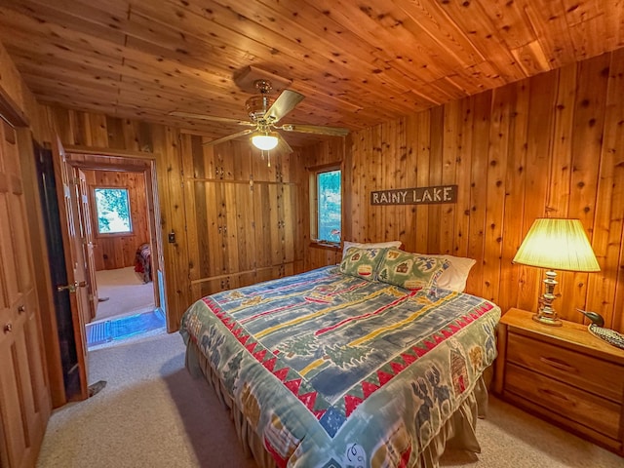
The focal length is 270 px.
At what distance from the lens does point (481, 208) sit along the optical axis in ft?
8.06

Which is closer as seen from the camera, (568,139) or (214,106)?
(568,139)

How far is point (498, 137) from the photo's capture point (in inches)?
91.4

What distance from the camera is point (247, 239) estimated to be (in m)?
3.86

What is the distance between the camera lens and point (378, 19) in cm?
140

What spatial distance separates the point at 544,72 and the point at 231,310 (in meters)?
2.92

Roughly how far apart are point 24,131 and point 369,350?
8.44ft

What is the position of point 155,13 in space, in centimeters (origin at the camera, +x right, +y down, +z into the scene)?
(-75, -106, 131)

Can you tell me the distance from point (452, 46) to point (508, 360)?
7.04 feet

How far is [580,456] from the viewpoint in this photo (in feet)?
5.20

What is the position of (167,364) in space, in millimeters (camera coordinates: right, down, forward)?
(-1374, 1235, 2598)

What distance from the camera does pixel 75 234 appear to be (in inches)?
107

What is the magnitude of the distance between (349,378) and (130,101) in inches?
109

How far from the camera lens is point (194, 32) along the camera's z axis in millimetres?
1469

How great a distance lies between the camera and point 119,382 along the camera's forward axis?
2.34m

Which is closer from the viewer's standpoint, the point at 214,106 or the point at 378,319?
the point at 378,319

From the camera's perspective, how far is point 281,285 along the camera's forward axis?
2.60 meters

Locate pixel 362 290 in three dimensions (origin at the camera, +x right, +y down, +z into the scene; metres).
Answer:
(0.44, 0.50, 2.42)

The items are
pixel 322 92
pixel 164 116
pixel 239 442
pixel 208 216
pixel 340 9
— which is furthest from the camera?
pixel 208 216

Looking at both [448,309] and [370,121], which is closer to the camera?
[448,309]

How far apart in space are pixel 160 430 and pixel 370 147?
3281mm

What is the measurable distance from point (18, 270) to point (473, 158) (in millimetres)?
3424

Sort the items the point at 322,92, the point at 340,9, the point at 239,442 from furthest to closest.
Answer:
the point at 322,92 → the point at 239,442 → the point at 340,9
